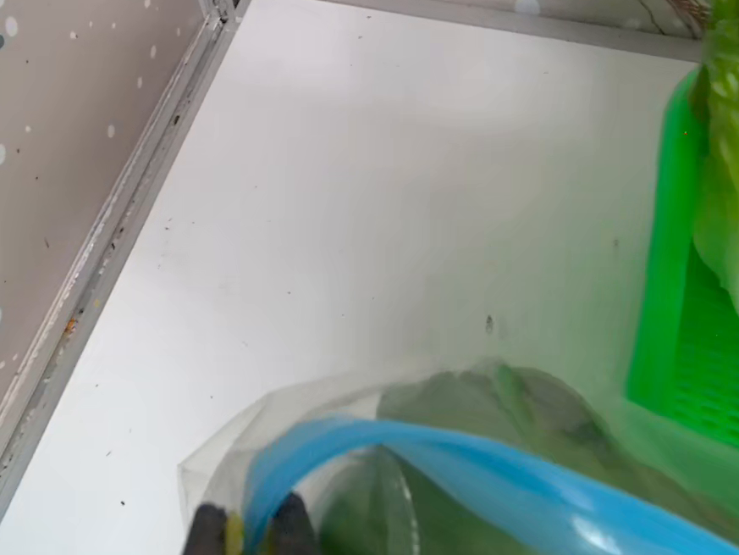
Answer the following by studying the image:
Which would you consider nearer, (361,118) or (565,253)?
(565,253)

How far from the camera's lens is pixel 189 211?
0.391 metres

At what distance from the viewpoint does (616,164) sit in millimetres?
411

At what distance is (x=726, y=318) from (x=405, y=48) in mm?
256

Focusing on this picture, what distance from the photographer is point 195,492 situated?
0.322 m

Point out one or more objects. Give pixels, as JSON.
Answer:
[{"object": "blue strip", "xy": [440, 452]}]

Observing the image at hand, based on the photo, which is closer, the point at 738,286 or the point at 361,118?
the point at 738,286

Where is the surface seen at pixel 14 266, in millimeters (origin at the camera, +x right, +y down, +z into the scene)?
(-244, -5, 354)

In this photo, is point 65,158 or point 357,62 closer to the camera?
point 65,158

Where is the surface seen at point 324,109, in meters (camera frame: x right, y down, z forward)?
(-0.035, -0.119, 0.424)

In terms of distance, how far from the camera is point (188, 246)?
38.1 centimetres

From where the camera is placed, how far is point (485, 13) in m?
0.478

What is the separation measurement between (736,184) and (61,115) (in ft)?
1.234

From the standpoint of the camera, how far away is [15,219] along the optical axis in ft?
1.126

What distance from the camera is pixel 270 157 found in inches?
16.10

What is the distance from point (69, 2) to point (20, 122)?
0.275 feet

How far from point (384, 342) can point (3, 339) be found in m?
0.264

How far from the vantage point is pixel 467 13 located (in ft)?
1.555
